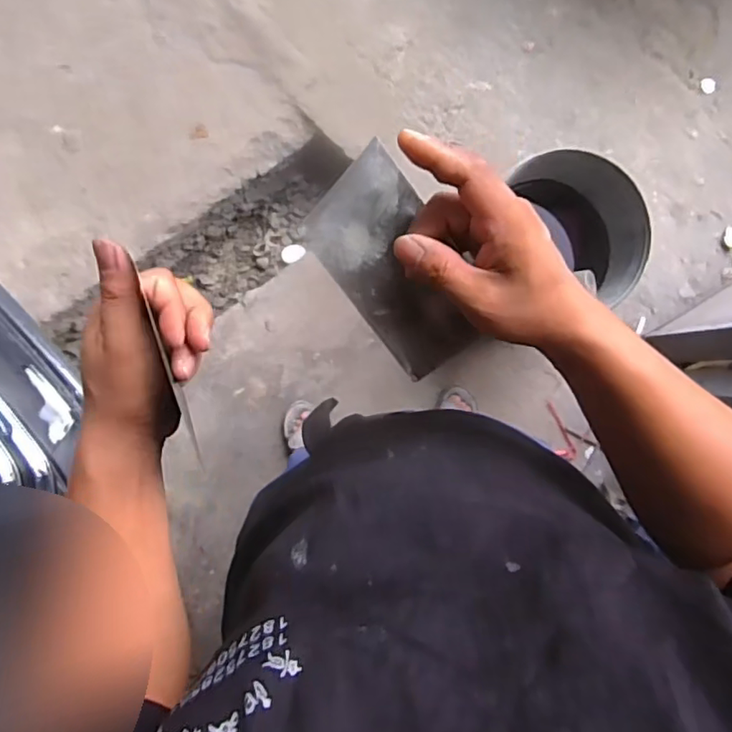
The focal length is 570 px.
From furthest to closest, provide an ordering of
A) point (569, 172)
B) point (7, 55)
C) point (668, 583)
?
point (7, 55) → point (569, 172) → point (668, 583)

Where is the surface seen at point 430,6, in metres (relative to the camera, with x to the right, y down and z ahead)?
(0.158, -0.880, 1.408)

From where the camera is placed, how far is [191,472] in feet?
4.36

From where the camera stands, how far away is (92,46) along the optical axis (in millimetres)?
1315

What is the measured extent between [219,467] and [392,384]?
457mm

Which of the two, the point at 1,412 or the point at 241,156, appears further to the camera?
the point at 241,156

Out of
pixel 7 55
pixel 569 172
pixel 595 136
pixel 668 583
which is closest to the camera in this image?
pixel 668 583

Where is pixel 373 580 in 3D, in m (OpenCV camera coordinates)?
(0.004, 0.114, 0.303)

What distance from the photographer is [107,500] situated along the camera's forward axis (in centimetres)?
33.4

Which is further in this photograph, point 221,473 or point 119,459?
point 221,473

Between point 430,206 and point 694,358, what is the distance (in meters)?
1.16

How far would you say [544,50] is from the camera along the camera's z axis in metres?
1.51

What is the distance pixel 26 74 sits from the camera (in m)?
1.30

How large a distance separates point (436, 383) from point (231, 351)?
497 millimetres

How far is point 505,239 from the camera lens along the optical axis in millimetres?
307

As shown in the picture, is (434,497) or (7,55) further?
(7,55)

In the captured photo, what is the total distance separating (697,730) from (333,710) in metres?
0.13

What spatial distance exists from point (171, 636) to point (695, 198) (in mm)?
1687

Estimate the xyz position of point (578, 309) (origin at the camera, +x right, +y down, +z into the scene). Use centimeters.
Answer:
(12.1, -3.2, 32.8)

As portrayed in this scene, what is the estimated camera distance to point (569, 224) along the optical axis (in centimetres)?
123.4

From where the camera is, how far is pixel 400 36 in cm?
139.1

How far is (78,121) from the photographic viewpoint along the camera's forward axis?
1.32 metres

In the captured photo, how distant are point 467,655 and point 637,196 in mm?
1010
